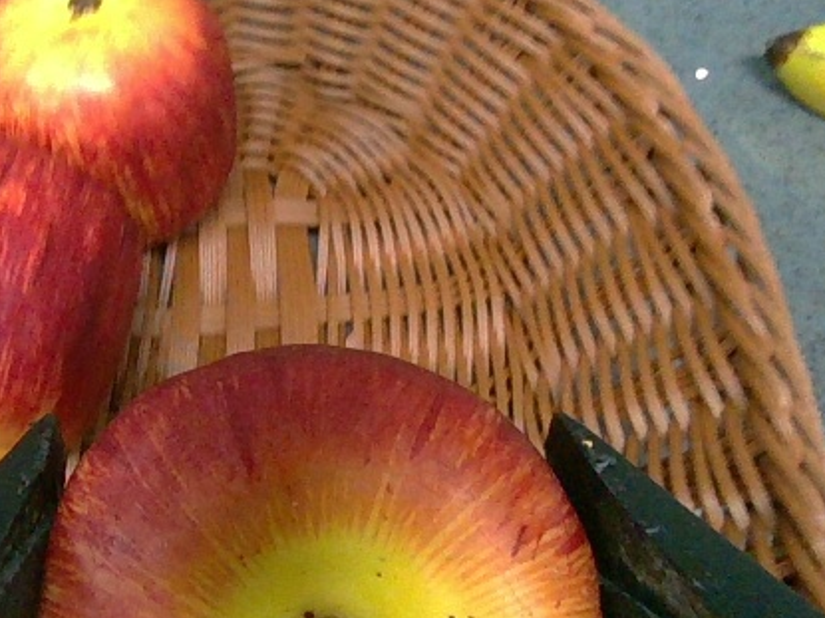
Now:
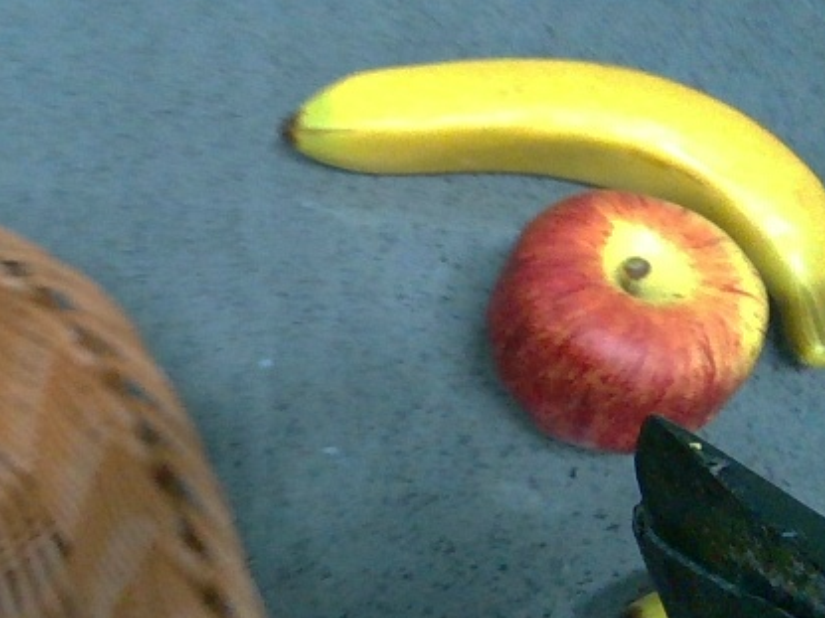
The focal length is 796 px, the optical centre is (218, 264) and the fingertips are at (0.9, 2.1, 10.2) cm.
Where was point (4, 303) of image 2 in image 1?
[571, 59]
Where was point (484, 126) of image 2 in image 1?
out of view
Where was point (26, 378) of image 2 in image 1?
[549, 141]
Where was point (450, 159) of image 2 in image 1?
out of view
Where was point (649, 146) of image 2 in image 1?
out of view
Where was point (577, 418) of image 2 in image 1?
out of view
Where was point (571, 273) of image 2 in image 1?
out of view
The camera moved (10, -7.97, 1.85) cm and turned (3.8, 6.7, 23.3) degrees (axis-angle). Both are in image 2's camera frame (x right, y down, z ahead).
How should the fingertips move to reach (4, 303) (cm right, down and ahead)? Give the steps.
In image 1: (571, 59)
Lens distortion: small
With the camera's turn undone = (571, 59) rotated by (-3.8, -6.7, -23.3) degrees = (370, 22)
Shift in x = 370 - 4 = 366 px
Pixels from centre = 370 - 218 = 152 px
Depth = (focal length * move right - pixels from centre * move ahead) / shift = (796 * 10 - 152 * 1.85) / 366 = (7960 - 281.2) / 366 = 7678.8 / 366 = 21.0 cm
Right of the camera = (x - centre x) * depth / focal length = (4 - 218) * 21.0 / 796 = -5.6 cm
Down from the camera = (y - centre y) * depth / focal length = (303 - 264) * 21.0 / 796 = 1.0 cm
Offset = (right, down, depth) - fingertips = (-5.6, 1.0, 21.0) - (0.9, 2.1, 10.2) = (-6.5, -1.1, 10.8) cm
Is that point where the fingertips would close? no
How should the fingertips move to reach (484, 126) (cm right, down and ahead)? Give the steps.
In image 1: out of view, so can't triangulate
Depth ~ 27.6 cm
Right of the camera = (x - centre x) * depth / focal length = (484 - 218) * 27.6 / 796 = 9.2 cm
Down from the camera = (y - centre y) * depth / focal length = (126 - 264) * 27.6 / 796 = -4.8 cm
Offset = (right, down, depth) - fingertips = (9.2, -4.8, 27.6) - (0.9, 2.1, 10.2) = (8.3, -6.9, 17.4) cm
Is that point where the fingertips would close? no
